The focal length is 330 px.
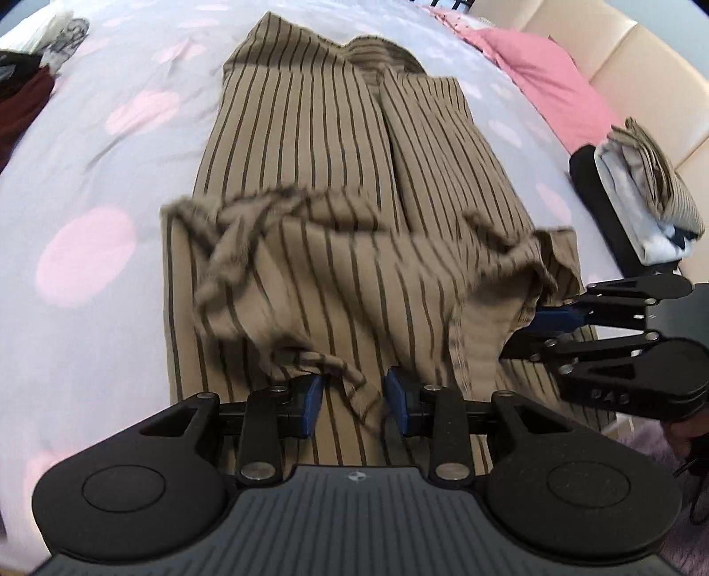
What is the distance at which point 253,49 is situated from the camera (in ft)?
0.801

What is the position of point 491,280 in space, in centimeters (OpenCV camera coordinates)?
(8.1, -1.0, 19.0)

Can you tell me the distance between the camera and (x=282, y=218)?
0.154m

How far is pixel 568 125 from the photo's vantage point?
61.0cm

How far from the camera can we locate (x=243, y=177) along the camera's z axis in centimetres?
19.2

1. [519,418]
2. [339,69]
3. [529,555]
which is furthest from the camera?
[339,69]

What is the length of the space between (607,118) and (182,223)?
1.019m

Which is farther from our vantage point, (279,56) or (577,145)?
(577,145)

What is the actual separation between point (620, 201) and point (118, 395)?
23.39 inches

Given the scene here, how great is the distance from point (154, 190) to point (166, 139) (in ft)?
0.190

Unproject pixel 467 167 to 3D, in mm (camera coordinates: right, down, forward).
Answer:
(105, -124, 289)

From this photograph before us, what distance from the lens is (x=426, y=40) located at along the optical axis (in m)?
0.618

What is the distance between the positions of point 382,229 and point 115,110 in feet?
0.881

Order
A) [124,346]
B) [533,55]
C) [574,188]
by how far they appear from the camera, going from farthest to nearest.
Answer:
[533,55] → [574,188] → [124,346]

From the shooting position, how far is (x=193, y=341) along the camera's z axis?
11.8 cm

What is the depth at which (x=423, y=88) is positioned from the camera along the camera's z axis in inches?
13.28

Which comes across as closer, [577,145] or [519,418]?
[519,418]

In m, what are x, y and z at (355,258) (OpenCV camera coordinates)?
(-0.001, -0.018, 0.156)

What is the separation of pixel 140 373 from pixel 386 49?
0.453m

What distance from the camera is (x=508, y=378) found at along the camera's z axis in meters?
0.202

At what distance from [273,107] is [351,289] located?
18.2 centimetres

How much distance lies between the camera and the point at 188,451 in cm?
6.2

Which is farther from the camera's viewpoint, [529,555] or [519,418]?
[519,418]
